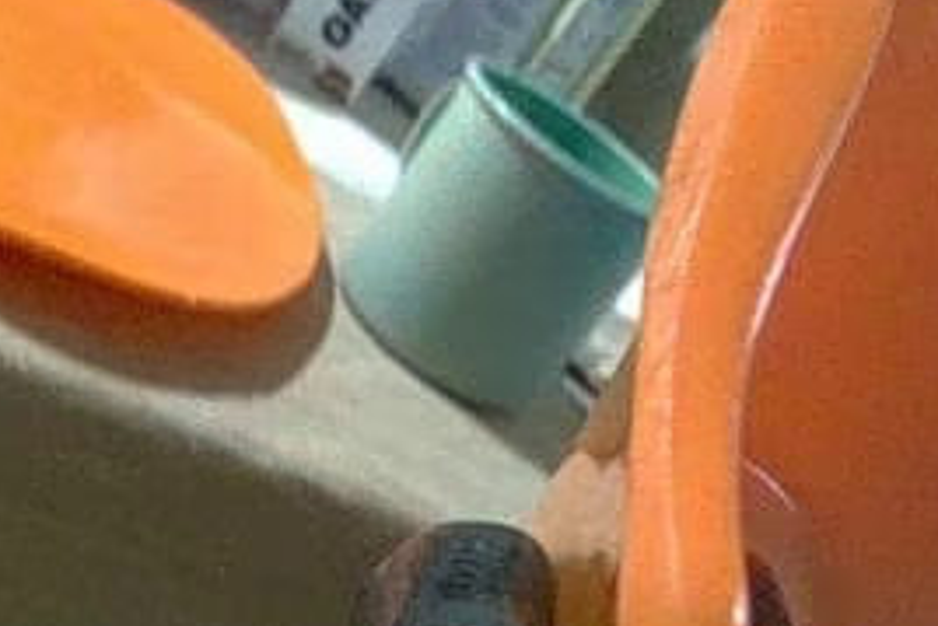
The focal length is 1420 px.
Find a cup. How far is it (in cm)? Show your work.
Position in the image: (502, 246)
Endpoints: (400, 179), (604, 310)
Apparent size = √((604 − 400)² + (310 − 179)²) = 242 px
Actual size ≈ 7.6 cm
Distance from the camera = focal length × actual size / apparent size = 1420 × 7.6 / 242 = 44.6 cm
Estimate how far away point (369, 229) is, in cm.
45.9
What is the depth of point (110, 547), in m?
0.346
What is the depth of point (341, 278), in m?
0.463
